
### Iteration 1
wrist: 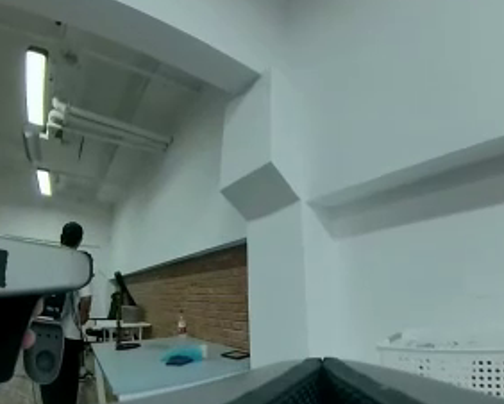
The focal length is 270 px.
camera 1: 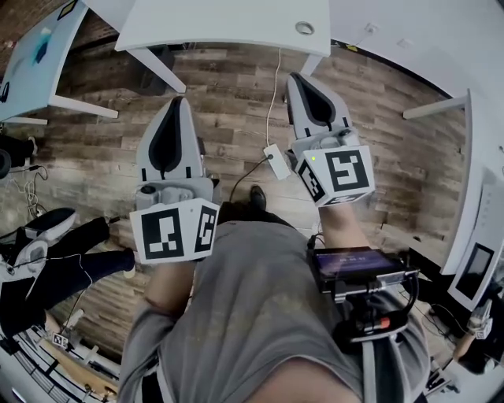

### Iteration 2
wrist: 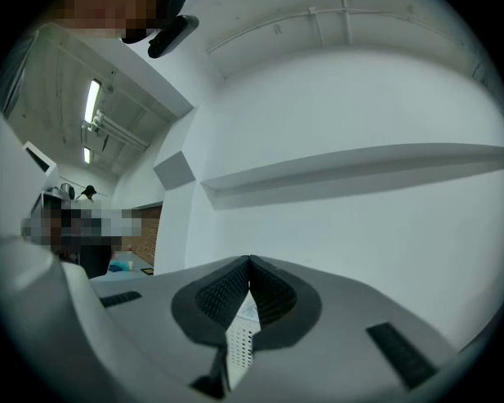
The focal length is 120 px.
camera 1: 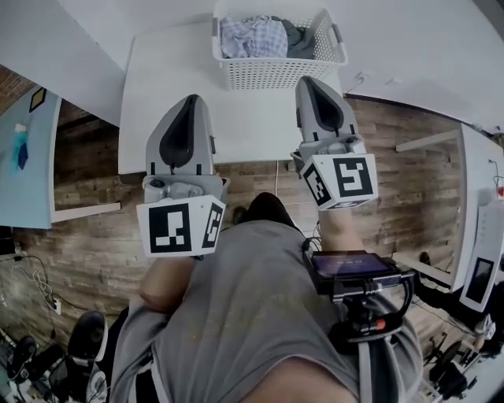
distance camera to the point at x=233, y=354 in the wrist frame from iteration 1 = 1.4 m
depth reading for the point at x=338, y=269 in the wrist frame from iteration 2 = 0.4 m
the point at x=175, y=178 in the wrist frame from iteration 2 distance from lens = 0.7 m
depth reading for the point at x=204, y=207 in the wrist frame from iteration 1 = 1.9 m
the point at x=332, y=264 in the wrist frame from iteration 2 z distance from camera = 0.5 m
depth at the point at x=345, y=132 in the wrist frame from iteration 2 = 0.4 m
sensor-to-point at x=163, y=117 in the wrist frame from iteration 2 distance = 1.7 m
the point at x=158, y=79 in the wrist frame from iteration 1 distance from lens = 2.5 m
